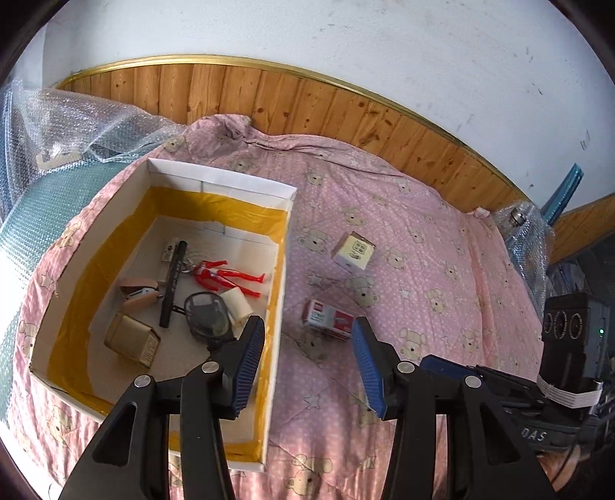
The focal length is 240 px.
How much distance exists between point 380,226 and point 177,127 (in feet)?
1.80

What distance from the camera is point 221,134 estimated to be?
0.48 metres

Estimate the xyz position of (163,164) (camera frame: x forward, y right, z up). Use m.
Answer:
(0.259, -0.196, 0.131)

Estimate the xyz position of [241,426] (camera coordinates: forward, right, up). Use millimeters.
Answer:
(214, -75, -190)

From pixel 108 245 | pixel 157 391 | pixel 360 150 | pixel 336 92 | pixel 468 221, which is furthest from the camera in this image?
pixel 468 221

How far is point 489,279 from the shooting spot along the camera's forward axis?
21.52 inches

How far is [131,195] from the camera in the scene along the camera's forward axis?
0.24 metres

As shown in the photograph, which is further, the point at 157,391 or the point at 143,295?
the point at 143,295

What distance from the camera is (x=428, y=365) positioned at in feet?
0.56

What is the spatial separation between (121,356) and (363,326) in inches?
11.39

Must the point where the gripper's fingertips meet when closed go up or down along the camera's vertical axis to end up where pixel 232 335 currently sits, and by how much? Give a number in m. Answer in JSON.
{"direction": "down", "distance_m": 0.053}

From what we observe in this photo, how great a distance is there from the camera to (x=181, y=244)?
319 mm

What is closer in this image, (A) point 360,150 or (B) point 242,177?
(B) point 242,177

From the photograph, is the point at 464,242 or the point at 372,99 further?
the point at 464,242

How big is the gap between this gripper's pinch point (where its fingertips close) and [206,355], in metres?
0.19

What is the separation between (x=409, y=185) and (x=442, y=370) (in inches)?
23.36

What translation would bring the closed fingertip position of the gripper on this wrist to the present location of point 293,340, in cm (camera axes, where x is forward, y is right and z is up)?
(16.7, -1.9, -7.1)

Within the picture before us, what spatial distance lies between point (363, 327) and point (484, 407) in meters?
0.07

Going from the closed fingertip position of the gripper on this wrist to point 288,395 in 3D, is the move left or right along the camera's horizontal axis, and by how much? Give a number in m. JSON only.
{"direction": "left", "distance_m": 0.023}

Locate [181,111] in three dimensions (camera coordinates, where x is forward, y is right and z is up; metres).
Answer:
(0.470, -0.337, 0.398)

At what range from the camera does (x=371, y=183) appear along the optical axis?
0.59m

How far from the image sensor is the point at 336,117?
0.52m

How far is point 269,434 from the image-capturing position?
0.22 metres

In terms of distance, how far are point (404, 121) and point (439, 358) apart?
596mm

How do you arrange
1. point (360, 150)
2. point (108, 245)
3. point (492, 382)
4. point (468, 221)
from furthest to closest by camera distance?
point (468, 221), point (360, 150), point (108, 245), point (492, 382)

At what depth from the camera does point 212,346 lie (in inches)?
9.81

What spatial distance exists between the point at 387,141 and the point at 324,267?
0.43 meters
